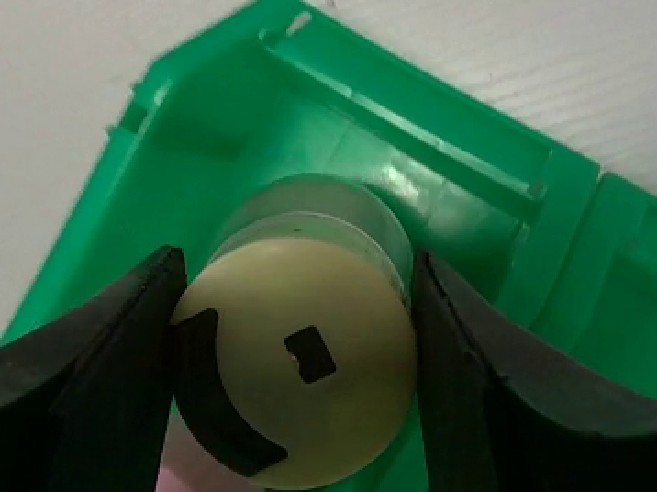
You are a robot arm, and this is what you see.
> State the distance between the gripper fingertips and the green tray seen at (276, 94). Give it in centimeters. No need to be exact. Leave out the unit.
12
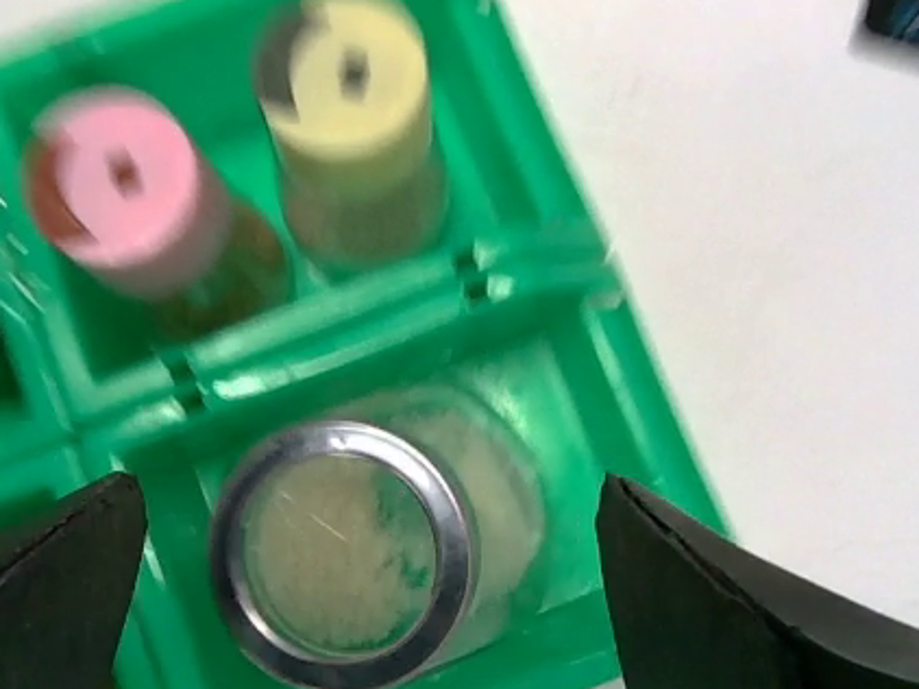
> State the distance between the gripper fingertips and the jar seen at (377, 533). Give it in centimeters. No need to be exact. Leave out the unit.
7
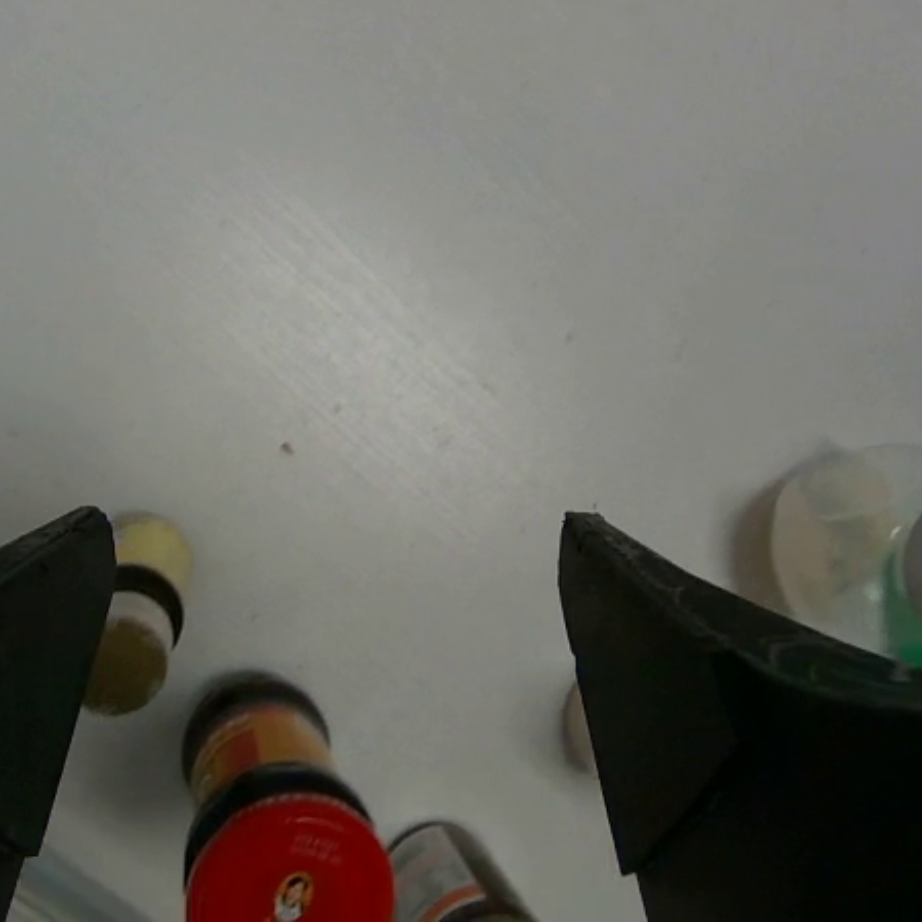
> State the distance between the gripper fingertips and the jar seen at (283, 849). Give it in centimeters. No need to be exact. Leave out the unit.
15
